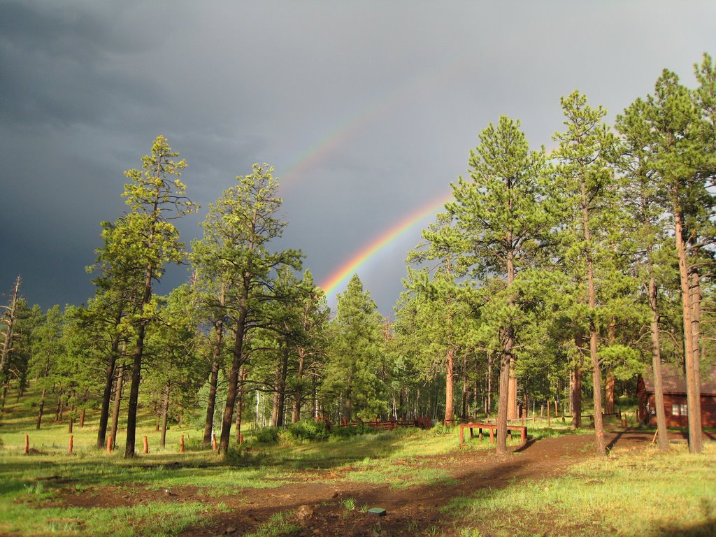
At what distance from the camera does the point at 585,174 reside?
74.9ft

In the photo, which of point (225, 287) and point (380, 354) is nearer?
point (225, 287)

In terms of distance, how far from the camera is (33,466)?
17781 millimetres

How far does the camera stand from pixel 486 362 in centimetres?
5044

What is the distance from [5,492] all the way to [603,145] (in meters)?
26.3

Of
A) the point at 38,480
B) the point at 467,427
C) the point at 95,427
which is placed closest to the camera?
the point at 38,480

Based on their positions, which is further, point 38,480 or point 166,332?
point 166,332

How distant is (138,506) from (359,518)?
526 cm

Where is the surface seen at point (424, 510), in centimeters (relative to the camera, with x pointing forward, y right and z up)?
(1121, 156, -571)

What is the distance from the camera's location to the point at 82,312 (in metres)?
20.6

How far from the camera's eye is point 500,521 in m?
9.83

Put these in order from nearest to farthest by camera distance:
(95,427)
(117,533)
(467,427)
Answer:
(117,533), (467,427), (95,427)

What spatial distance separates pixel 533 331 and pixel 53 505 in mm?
19777

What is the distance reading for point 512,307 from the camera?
2181 centimetres

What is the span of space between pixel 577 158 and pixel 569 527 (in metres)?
18.8

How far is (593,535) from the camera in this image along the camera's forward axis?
8727 mm

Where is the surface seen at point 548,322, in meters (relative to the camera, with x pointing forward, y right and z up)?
(23.16, 9.31, -2.65)

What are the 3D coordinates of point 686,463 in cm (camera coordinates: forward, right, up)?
(1728, 1197, -712)

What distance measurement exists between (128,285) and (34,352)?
59.8 metres

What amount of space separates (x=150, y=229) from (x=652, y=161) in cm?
2393

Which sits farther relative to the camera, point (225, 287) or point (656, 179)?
point (225, 287)

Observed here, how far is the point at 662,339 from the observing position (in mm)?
34125

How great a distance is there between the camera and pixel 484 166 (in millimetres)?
24266
